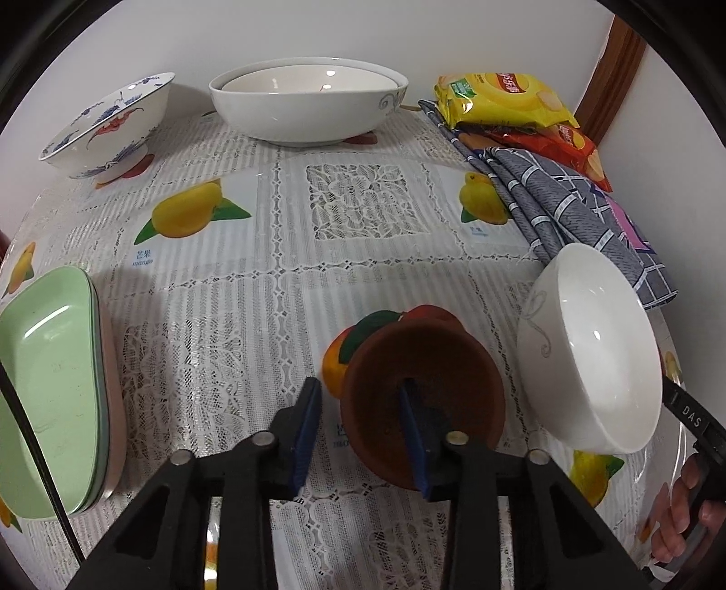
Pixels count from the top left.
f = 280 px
Which is farther from the spot the photo was taken from, pixel (385, 485) or the plain white ceramic bowl at pixel (590, 350)?
The plain white ceramic bowl at pixel (590, 350).

What is the depth value of pixel (530, 239)?
7.8 in.

Estimate how far from the lens pixel (385, 271) is.
6.4 in.

From this vantage point, how far off is pixel (277, 331)?
5.4 in.

